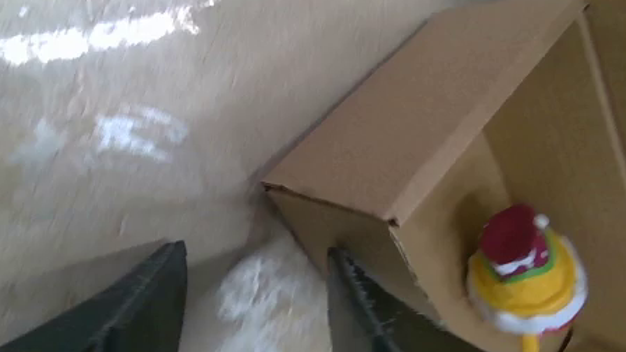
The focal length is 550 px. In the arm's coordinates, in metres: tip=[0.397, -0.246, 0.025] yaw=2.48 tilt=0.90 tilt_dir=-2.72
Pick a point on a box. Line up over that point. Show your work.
Box: pixel (566, 101)
Going straight down, the gripper lands at: (231, 247)
Gap right in the image ≈ 0.092 m
Gap up in the image ≈ 0.044 m
Image right, in the arm's axes = (cos(yaw), sin(yaw)) = (cos(2.48), sin(2.48)) = (-0.789, 0.614)
Image up, in the arm's axes = (-sin(yaw), cos(yaw)) = (-0.614, -0.789)
Move = gap right · image right + gap up · image up = 0.092 · (-0.789, 0.614) + 0.044 · (-0.614, -0.789) = (-0.100, 0.022) m
New position = tip + move = (0.397, -0.246) + (-0.100, 0.022) = (0.297, -0.224) m
Distance to move = √((-0.100)² + 0.022²) = 0.102 m
Lined up before moving (within 0.02 m)? 0.102 ≥ 0.02, so no
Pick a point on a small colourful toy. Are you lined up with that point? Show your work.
Small colourful toy: pixel (526, 281)
Going straight down, the gripper lands at: (231, 247)
Gap right in the image ≈ 0.091 m
Gap up in the image ≈ -0.015 m
Image right, in the arm's axes = (cos(yaw), sin(yaw)) = (cos(2.48), sin(2.48)) = (-0.789, 0.614)
Image up, in the arm's axes = (-sin(yaw), cos(yaw)) = (-0.614, -0.789)
Move = gap right · image right + gap up · image up = 0.091 · (-0.789, 0.614) + (-0.015) · (-0.614, -0.789) = (-0.063, 0.068) m
New position = tip + move = (0.397, -0.246) + (-0.063, 0.068) = (0.334, -0.178) m
Distance to move = √((-0.063)² + 0.068²) = 0.093 m
Lined up (within 0.02 m)? 0.093 ≥ 0.02, so no
